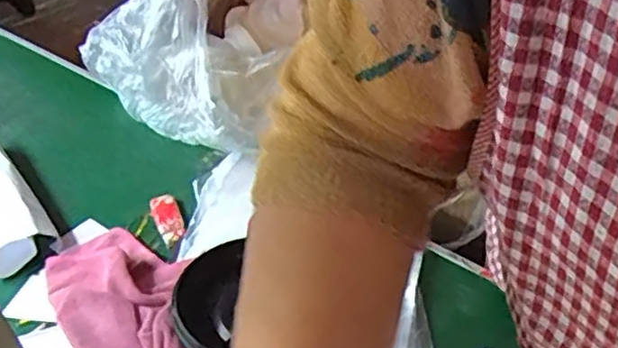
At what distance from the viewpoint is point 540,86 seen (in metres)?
0.26

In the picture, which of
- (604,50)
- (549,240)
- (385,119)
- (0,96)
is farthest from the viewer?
(0,96)

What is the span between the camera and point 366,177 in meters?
0.33

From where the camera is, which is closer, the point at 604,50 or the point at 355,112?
the point at 604,50

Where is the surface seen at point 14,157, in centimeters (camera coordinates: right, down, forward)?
(-35.0, -2.0, 81.4)

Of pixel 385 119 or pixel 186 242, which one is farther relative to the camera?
pixel 186 242

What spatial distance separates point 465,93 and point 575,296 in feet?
0.33

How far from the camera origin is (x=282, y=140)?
349 mm

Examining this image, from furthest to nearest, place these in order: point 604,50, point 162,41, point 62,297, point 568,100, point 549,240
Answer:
point 162,41
point 62,297
point 549,240
point 568,100
point 604,50

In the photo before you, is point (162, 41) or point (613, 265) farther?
point (162, 41)

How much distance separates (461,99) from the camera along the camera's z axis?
0.29 meters

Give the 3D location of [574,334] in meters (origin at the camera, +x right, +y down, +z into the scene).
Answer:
(0.122, 0.074, 0.300)

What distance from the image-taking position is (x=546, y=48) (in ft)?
0.81

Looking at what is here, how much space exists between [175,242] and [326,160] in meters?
0.37

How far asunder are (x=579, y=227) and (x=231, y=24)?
70.8 cm

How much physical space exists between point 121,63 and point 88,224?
7.69 inches

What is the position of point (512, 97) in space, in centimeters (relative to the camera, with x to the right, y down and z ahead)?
(8.2, -3.1, 26.2)

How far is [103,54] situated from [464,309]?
50.8 cm

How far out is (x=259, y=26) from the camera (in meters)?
0.88

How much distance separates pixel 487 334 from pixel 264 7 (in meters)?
0.56

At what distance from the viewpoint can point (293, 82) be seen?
13.87 inches

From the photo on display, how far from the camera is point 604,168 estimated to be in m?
0.24

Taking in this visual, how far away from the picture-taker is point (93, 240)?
0.68 meters
